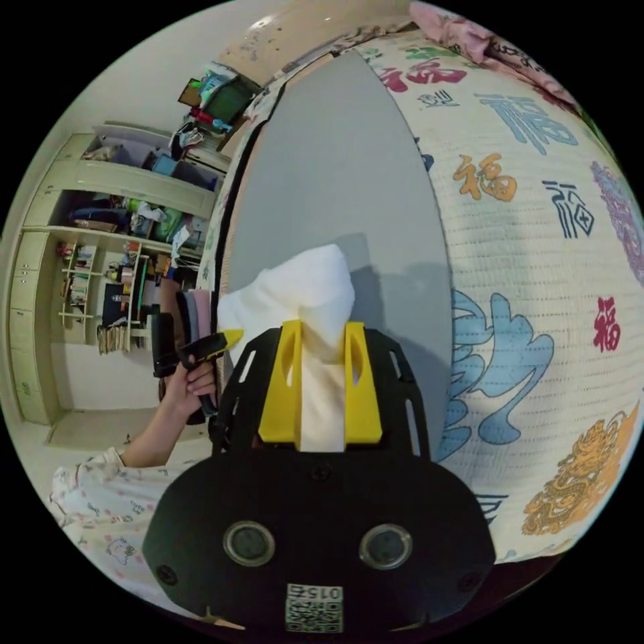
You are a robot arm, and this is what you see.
Can you tell how far point <463, 416> is from the camera? 12.7 cm
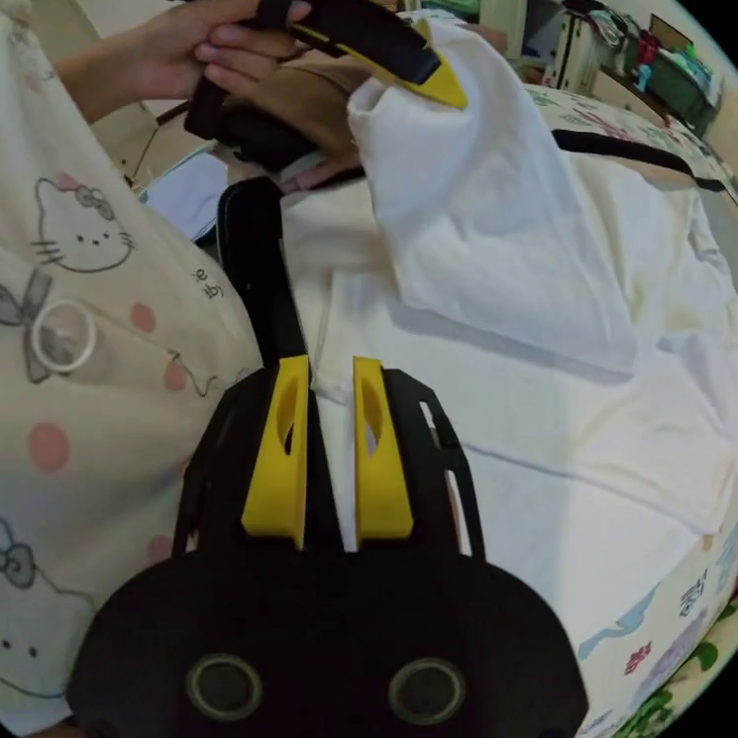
Can you tell how far point <478, 476> is from the camera? 19.8 cm
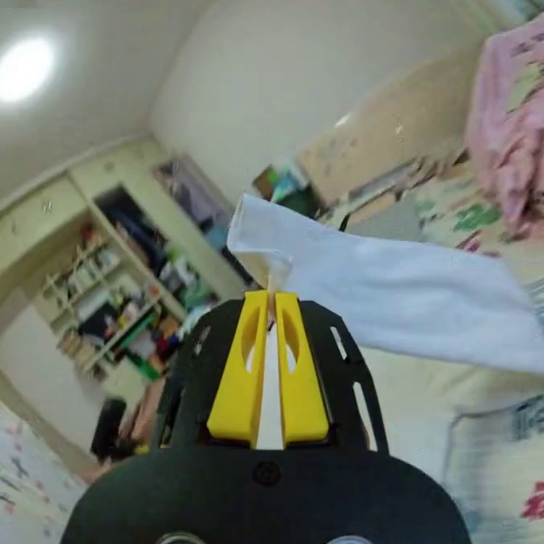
Can you tell how far point <206, 224> is from the camera? 323.3 cm
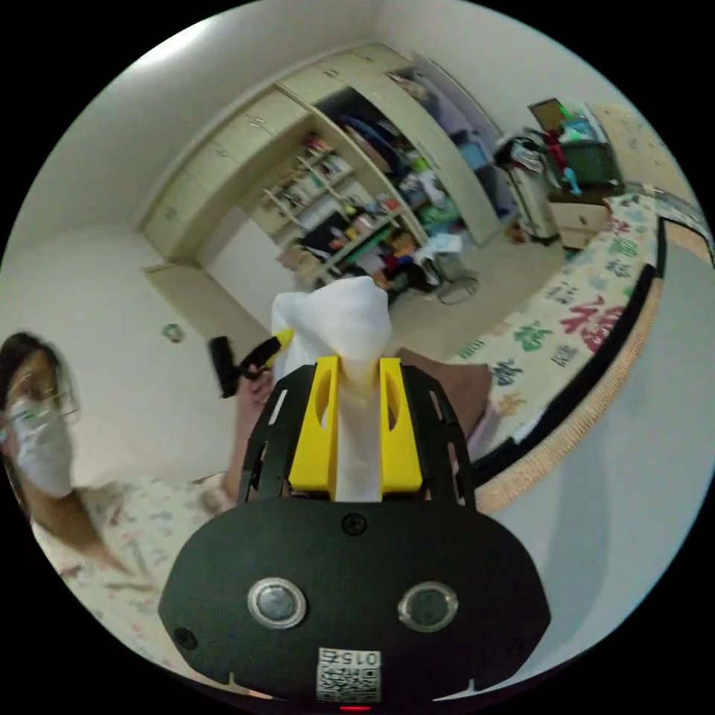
Can you tell how far point <259, 515> is from the camera? 4.4 cm
